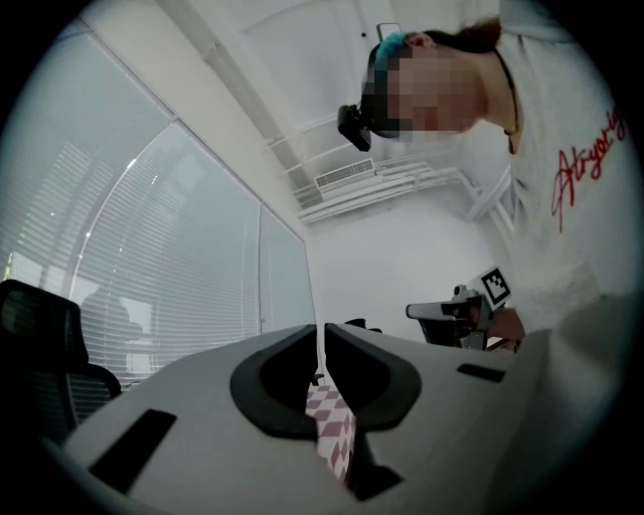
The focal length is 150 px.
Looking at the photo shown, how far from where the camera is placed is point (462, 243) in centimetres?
187.1

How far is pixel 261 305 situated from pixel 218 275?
0.431 m

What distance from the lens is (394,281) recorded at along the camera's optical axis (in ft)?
6.665

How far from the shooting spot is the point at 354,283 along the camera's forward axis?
2.193m

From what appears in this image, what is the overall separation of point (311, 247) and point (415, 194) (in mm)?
2160

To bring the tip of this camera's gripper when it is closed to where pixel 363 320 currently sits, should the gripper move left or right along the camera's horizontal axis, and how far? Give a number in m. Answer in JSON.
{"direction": "right", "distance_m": 0.364}

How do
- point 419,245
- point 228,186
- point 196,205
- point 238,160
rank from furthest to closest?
point 419,245
point 238,160
point 228,186
point 196,205

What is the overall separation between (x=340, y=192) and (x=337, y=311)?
1784mm

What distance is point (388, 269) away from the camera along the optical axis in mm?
2124

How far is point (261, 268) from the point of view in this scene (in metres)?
1.260

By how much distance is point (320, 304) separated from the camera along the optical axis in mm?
2183

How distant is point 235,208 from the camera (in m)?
1.115

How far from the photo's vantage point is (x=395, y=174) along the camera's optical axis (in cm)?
206.1

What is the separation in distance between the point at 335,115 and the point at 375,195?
1.322 metres

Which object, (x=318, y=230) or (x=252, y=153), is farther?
(x=318, y=230)

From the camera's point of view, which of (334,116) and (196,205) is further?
(334,116)

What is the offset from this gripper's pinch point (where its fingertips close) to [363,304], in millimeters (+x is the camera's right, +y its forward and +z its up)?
(573, 1932, -632)

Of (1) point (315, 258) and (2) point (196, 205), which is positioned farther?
(1) point (315, 258)

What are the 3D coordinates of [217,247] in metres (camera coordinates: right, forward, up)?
(-0.682, 0.873, 0.051)

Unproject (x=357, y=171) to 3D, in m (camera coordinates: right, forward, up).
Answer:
(0.492, 1.935, 1.184)

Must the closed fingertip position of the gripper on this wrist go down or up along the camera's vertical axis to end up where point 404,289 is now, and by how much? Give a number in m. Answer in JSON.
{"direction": "down", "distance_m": 0.416}

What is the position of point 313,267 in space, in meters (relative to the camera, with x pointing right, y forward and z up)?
(-0.146, 2.409, -0.180)

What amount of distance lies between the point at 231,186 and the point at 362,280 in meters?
1.974

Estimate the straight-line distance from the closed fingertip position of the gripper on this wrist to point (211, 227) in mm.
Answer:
1071

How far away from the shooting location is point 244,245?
1122 mm

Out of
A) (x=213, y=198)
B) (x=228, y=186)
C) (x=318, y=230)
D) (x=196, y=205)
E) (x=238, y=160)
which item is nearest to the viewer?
(x=196, y=205)

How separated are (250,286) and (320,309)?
1320 mm
